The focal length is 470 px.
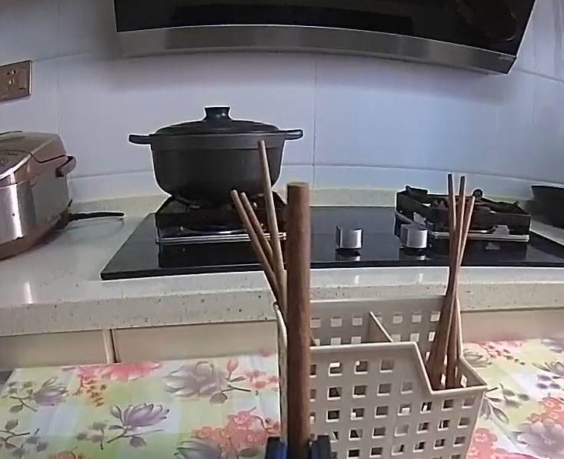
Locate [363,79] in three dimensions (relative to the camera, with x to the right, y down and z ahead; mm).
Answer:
(190, -369, 1106)

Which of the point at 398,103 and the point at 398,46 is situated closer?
the point at 398,46

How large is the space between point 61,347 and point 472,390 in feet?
1.598

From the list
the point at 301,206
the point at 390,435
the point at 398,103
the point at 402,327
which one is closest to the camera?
the point at 301,206

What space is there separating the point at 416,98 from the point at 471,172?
24.6 cm

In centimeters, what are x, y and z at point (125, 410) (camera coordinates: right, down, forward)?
(-16.9, 18.5, 45.9)

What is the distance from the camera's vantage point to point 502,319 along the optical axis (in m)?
0.613

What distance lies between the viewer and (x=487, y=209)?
857 mm

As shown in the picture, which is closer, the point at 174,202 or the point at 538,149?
the point at 174,202

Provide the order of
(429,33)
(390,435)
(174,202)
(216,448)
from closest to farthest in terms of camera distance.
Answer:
(390,435)
(216,448)
(174,202)
(429,33)

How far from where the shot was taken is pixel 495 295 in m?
0.587

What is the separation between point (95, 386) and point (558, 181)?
4.240 feet

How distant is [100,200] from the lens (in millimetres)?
1086

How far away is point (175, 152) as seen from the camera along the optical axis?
74.5 cm

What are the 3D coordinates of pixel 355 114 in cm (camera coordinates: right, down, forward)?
(17.4, -28.3, 112.3)

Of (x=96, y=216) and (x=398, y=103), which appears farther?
(x=398, y=103)

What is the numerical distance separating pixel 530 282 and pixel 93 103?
974 mm

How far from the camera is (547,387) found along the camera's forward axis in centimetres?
49.2

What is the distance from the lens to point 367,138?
1139 mm

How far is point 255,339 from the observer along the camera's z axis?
1.889 feet

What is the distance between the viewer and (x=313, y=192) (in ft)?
3.710

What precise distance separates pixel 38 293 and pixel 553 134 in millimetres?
1305

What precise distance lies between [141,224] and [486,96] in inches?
35.71
